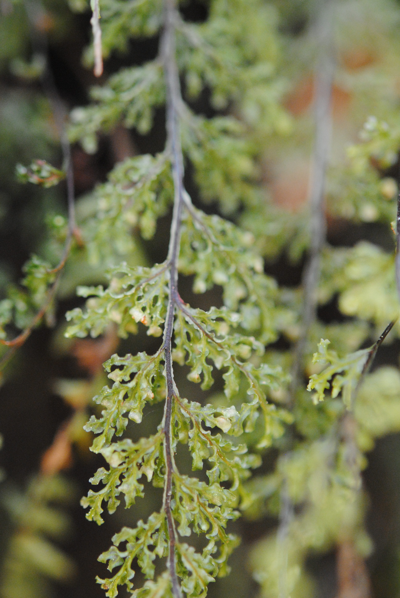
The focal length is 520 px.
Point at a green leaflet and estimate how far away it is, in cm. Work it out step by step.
Position in the image: (231, 357)
Endpoints: (181, 308), (281, 432)
Size in the image = √((281 − 181)² + (432 − 308)²) = 159 px
True size ≈ 2.6 cm
Depth = focal length × true size / size in the image = 520 × 2.6 / 159 = 8.5 cm
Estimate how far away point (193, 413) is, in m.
0.08
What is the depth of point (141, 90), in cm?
11.1
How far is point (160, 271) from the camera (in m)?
0.09
